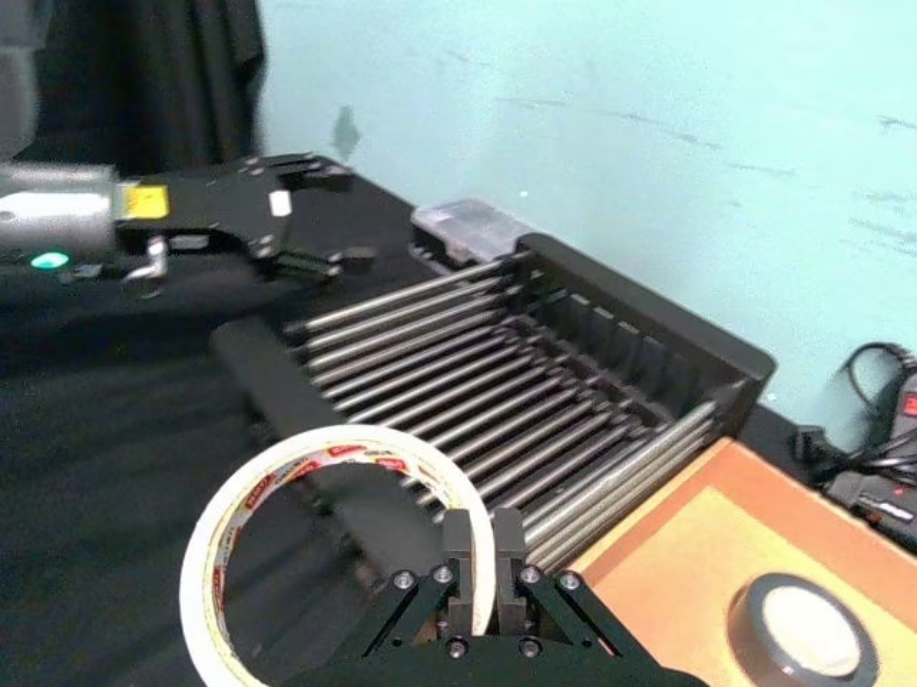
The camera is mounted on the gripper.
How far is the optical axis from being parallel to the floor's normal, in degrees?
55 degrees

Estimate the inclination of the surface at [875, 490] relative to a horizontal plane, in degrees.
48 degrees

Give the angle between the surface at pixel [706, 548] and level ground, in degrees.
1 degree

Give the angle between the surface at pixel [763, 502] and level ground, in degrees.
88 degrees

